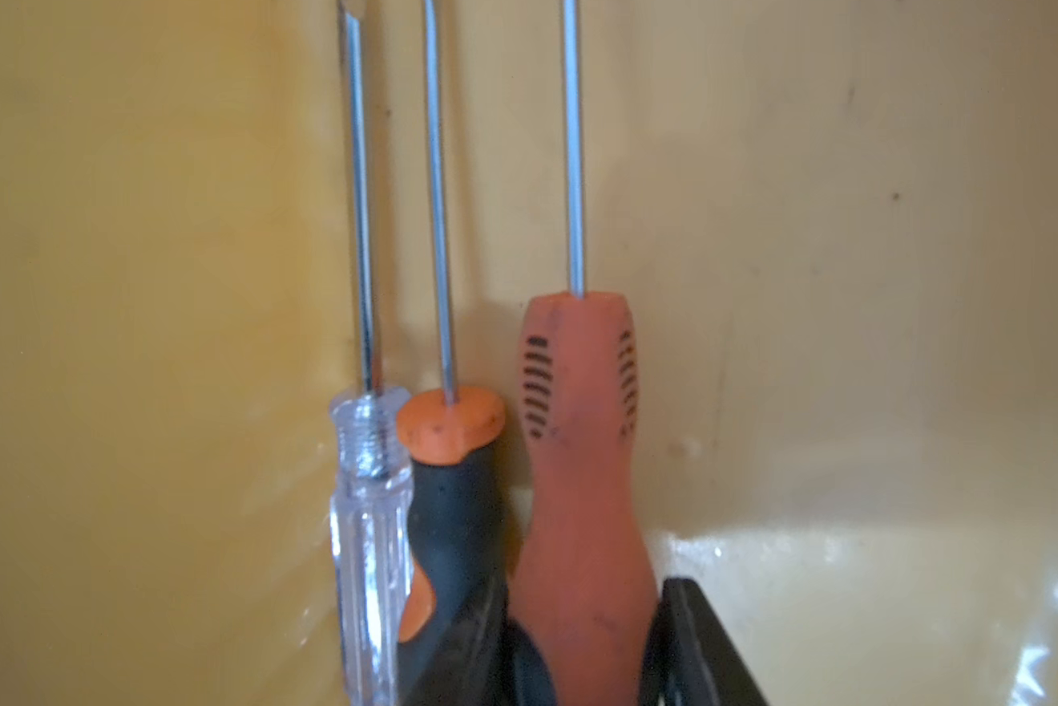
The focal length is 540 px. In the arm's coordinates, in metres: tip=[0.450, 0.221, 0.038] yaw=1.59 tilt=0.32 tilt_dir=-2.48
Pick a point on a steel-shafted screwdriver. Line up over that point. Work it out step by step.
Steel-shafted screwdriver: at (581, 445)
Spot straight below the gripper: (589, 610)
Error right in the image ≈ 0.001 m
Error up in the image ≈ 0.034 m
Image right, in the arm's axes = (cos(yaw), sin(yaw)) = (cos(1.59), sin(1.59)) = (-0.019, 1.000)
Image up, in the arm's axes = (-sin(yaw), cos(yaw)) = (-1.000, -0.019)
Move = error right × image right + error up × image up = 0.001 × (-0.019, 1.000) + 0.034 × (-1.000, -0.019) = (-0.034, 0.000) m
Goal = tip + move = (0.450, 0.221) + (-0.034, 0.000) = (0.416, 0.221) m
Distance to move = √((-0.034)² + 0.000²) = 0.034 m
Lined up before moving (within 0.02 m)? 0.034 ≥ 0.02, so no
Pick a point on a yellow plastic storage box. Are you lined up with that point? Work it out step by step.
Yellow plastic storage box: at (84, 239)
Spot straight below the gripper: (589, 610)
Error right in the image ≈ -0.060 m
Error up in the image ≈ 0.062 m
Image right, in the arm's axes = (cos(yaw), sin(yaw)) = (cos(1.59), sin(1.59)) = (-0.019, 1.000)
Image up, in the arm's axes = (-sin(yaw), cos(yaw)) = (-1.000, -0.019)
Move = error right × image right + error up × image up = -0.060 × (-0.019, 1.000) + 0.062 × (-1.000, -0.019) = (-0.061, -0.061) m
Goal = tip + move = (0.450, 0.221) + (-0.061, -0.061) = (0.389, 0.160) m
Distance to move = √((-0.061)² + (-0.061)²) = 0.086 m
Lined up (within 0.02 m)? 0.086 ≥ 0.02, so no
